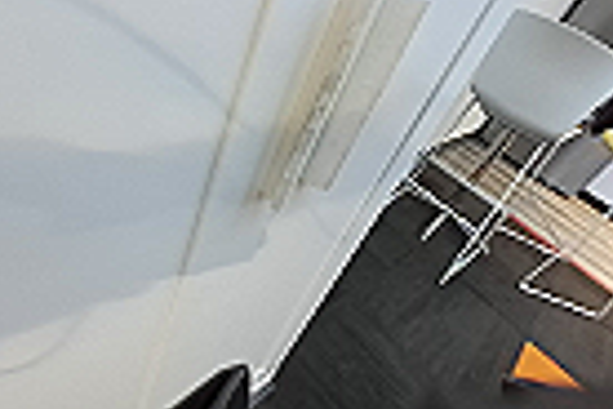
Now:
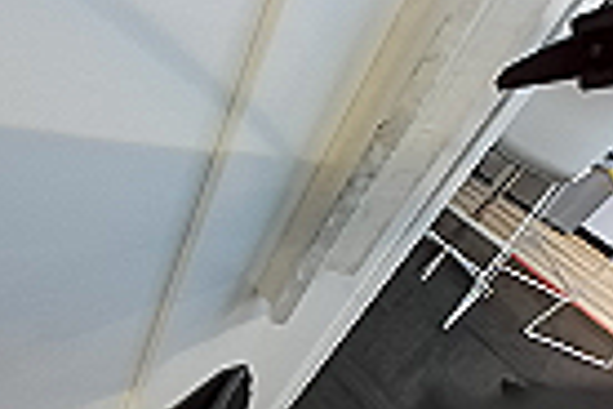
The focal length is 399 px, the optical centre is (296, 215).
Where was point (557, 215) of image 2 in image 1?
[557, 178]
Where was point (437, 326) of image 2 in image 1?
[434, 282]
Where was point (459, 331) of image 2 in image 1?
[456, 285]
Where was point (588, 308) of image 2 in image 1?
[582, 264]
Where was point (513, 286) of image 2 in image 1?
[510, 246]
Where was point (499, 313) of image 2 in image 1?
[496, 270]
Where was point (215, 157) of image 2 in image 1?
[234, 96]
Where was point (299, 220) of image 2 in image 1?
[285, 141]
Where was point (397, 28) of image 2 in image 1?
[332, 22]
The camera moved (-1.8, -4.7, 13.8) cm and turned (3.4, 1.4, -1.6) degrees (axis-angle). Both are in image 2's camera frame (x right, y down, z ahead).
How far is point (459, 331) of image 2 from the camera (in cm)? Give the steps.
In image 1: (456, 285)
Lens distortion: small
Without the rotation = (456, 285) rotated by (-3.4, -1.4, 1.6) degrees = (444, 313)
Parallax in y = 313 - 331 = -18 px
Pixels from centre = 313 - 215 = 98 px
Depth = (focal length · move down - pixels from centre · move ahead) / parallax = (399 · (-4.7) - 98 · 13.8) / (-18) = (-1875.3 - 1352.4) / (-18) = -3227.7 / (-18) = 179.3 cm
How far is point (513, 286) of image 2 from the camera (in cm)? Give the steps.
In image 1: (510, 246)
Lens distortion: small
Without the rotation = (510, 246) rotated by (-3.4, -1.4, 1.6) degrees = (498, 275)
Parallax in x = 498 - 513 = -15 px
Pixels from centre = 498 - 296 = 202 px
Depth = (focal length · move right - pixels from centre · move ahead) / parallax = (399 · (-1.8) - 202 · 13.8) / (-15) = (-718.2 - 2787.6) / (-15) = -3505.8 / (-15) = 233.7 cm
